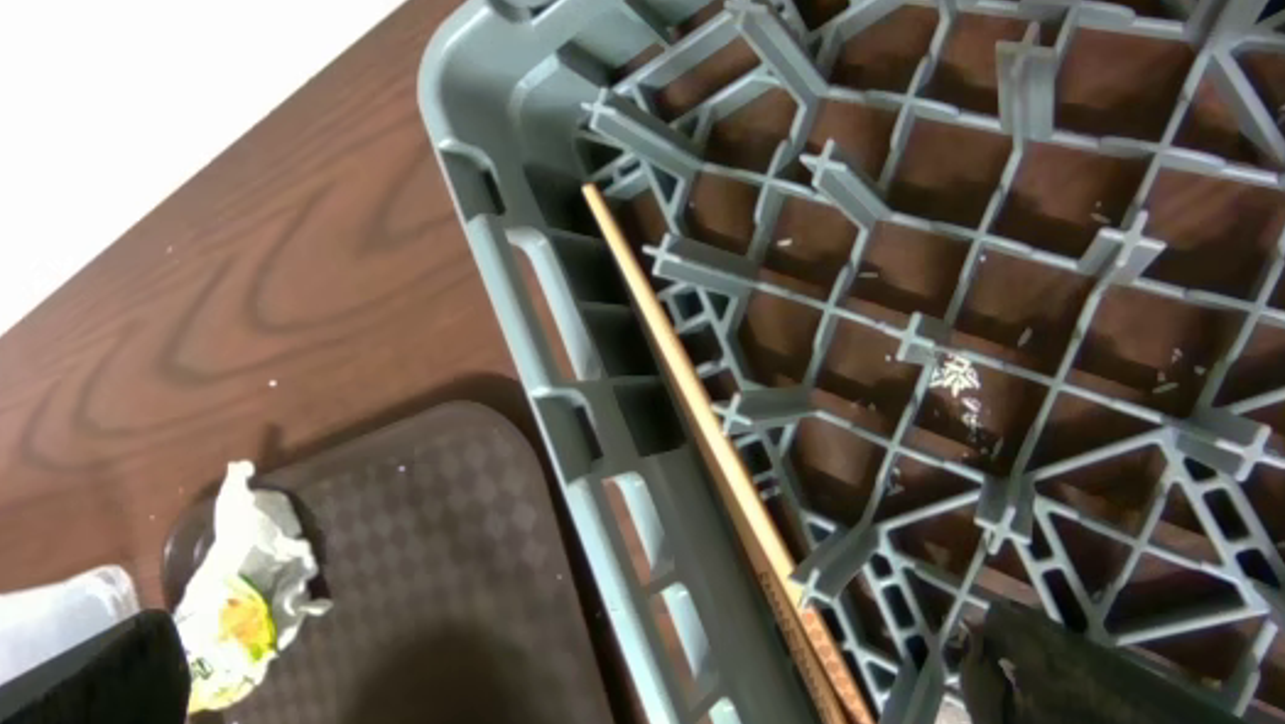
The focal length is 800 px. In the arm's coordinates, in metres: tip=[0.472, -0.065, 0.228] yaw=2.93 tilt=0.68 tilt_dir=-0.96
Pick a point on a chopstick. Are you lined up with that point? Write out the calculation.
Chopstick: at (812, 654)
Going straight down, the gripper lands at: (881, 489)
Gap right in the image: about -0.024 m
Gap up in the image: about -0.061 m
Image right, in the arm's axes = (cos(yaw), sin(yaw)) = (cos(2.93), sin(2.93)) = (-0.978, 0.210)
Image up, in the arm's axes = (-sin(yaw), cos(yaw)) = (-0.210, -0.978)
Move = gap right * image right + gap up * image up = -0.024 * (-0.978, 0.210) + (-0.061) * (-0.210, -0.978) = (0.036, 0.055) m
Target = tip + move = (0.472, -0.065) + (0.036, 0.055) = (0.508, -0.010) m
Distance to move = sqrt(0.036^2 + 0.055^2) = 0.066 m
Lined up (within 0.02 m)? 0.066 >= 0.02, so no
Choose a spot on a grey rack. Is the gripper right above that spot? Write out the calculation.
Grey rack: at (584, 30)
Going straight down, the gripper lands at: (881, 489)
Gap right in the image: about -0.097 m
Gap up in the image: about 0.170 m
Image right, in the arm's axes = (cos(yaw), sin(yaw)) = (cos(2.93), sin(2.93)) = (-0.978, 0.210)
Image up, in the arm's axes = (-sin(yaw), cos(yaw)) = (-0.210, -0.978)
Move = gap right * image right + gap up * image up = -0.097 * (-0.978, 0.210) + 0.170 * (-0.210, -0.978) = (0.059, -0.187) m
Target = tip + move = (0.472, -0.065) + (0.059, -0.187) = (0.531, -0.252) m
Distance to move = sqrt(0.059^2 + (-0.187)^2) = 0.196 m
Lined up (within 0.02 m)? 0.196 >= 0.02, so no
